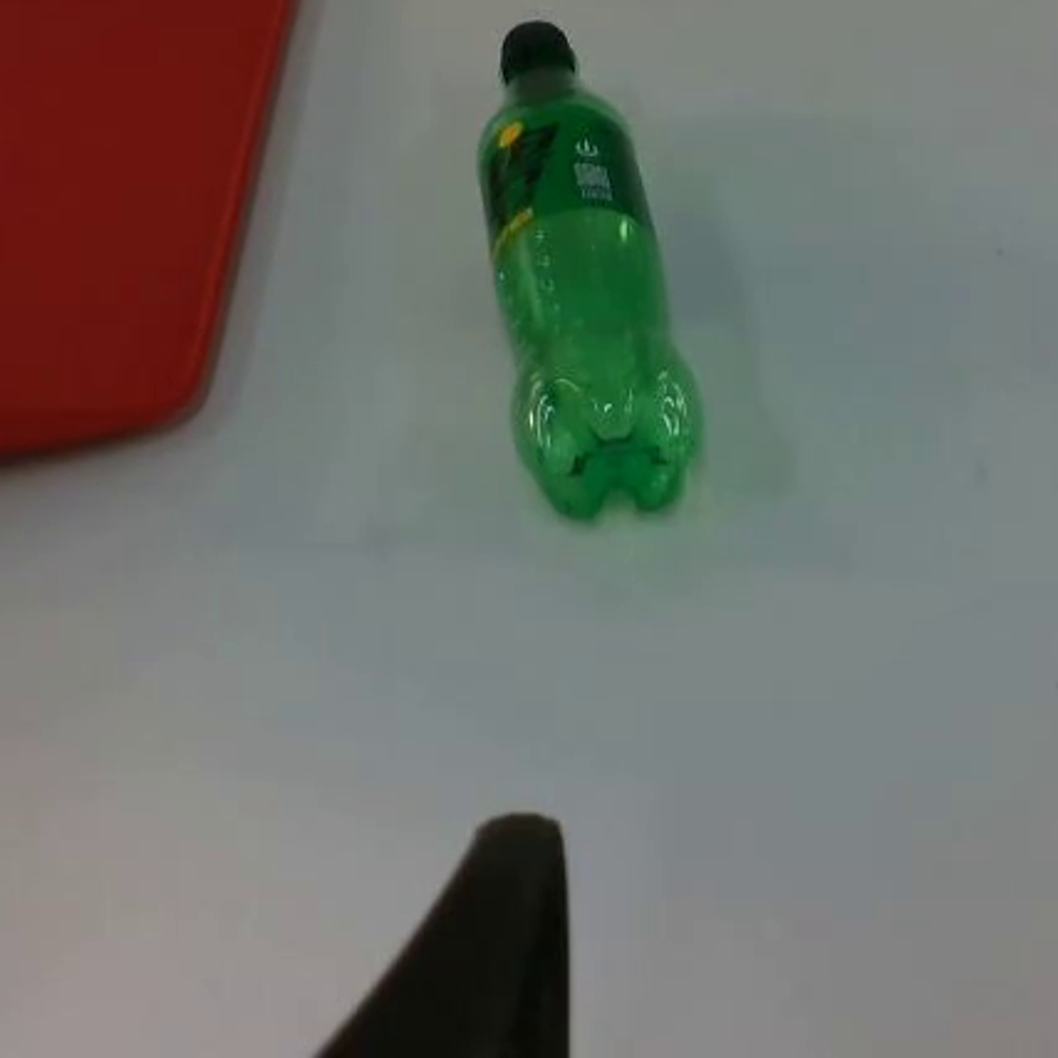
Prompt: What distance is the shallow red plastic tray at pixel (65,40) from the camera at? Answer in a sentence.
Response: The depth of the shallow red plastic tray at pixel (65,40) is 69.4cm.

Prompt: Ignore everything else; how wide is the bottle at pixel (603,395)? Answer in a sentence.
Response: The bottle at pixel (603,395) is roughly 5.7cm across.

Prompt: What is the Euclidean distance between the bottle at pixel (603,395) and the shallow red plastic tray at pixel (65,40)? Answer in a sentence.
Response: The estimated distance from the shallow red plastic tray at pixel (65,40) to the bottle at pixel (603,395) is 37.4cm.

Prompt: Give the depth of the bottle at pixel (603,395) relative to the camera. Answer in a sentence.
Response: Looking through the camera, the bottle at pixel (603,395) is about 47.9cm away.

